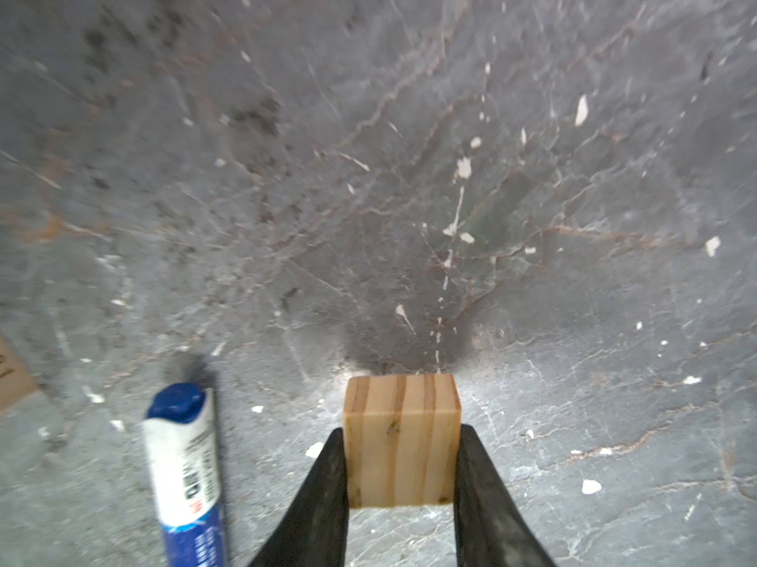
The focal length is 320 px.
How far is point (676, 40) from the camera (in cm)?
8.9
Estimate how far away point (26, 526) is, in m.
0.14
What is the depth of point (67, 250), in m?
0.10
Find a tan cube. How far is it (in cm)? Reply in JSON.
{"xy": [402, 412], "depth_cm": 8.0}
